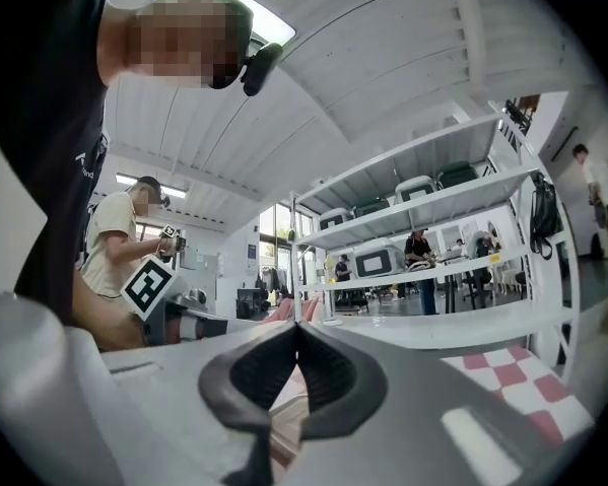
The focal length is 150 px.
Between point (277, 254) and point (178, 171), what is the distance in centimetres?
442.5

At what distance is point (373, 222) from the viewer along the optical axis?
119.3cm

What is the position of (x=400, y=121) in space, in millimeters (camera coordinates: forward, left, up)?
(1522, -1272, 1596)

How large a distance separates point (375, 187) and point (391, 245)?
2.558 ft

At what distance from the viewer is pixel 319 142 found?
83.02 inches

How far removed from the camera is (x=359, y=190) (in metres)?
1.52

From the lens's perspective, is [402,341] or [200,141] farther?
[200,141]

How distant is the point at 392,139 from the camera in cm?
172.7

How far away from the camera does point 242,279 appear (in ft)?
15.07

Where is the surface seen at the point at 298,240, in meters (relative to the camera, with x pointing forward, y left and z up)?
(1.493, 0.049, 0.020)

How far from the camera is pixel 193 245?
12.205ft

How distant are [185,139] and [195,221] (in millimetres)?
2707

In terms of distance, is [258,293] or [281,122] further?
[258,293]

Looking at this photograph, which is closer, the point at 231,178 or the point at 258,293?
the point at 231,178

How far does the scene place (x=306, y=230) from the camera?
7.19 metres

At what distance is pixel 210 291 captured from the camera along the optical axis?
131.23 inches

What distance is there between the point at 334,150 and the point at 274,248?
440.2 centimetres
